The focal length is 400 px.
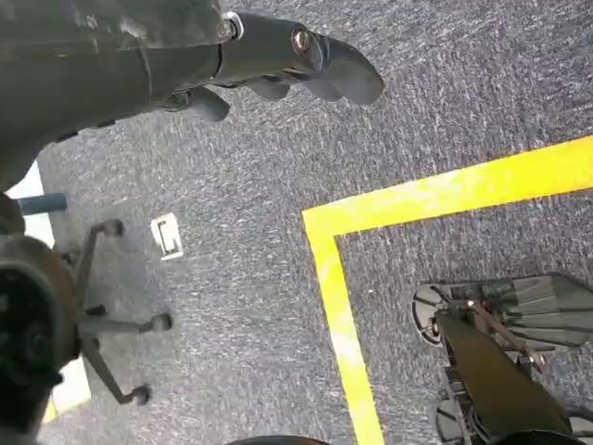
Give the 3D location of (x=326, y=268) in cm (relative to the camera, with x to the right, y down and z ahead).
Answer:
(5.2, 8.1, 70.1)

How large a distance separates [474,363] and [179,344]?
86.2 centimetres

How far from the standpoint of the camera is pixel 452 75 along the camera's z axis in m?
0.53

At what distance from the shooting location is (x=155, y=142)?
0.94 m

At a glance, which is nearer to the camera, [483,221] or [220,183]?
[483,221]

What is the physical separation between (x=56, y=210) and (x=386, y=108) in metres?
1.19

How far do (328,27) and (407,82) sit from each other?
16.2 centimetres

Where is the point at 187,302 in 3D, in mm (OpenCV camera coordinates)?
(-270, 199, 974)

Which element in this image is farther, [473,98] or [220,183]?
[220,183]

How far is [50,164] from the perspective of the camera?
4.319 feet

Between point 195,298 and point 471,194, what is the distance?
2.190 ft

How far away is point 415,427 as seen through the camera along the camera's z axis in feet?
2.13

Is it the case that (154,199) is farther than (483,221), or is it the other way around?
(154,199)

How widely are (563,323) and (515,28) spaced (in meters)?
0.36

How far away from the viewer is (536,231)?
498 millimetres

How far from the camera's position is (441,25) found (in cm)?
52.6

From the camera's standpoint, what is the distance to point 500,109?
0.50 meters

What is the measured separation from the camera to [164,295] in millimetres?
1028

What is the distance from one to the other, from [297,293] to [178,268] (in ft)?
1.20

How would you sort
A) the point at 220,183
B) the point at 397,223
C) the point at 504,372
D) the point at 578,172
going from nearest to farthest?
the point at 504,372
the point at 578,172
the point at 397,223
the point at 220,183

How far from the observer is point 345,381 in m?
0.72

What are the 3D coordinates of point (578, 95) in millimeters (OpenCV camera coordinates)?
(317, -143, 454)

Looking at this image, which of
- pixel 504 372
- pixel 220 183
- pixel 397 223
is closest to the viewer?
pixel 504 372
